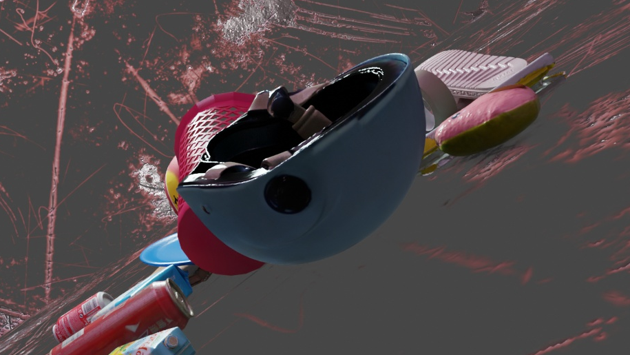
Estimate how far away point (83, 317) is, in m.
1.058
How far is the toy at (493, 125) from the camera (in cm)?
64.8
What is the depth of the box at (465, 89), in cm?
73.9
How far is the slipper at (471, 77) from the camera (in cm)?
93.9
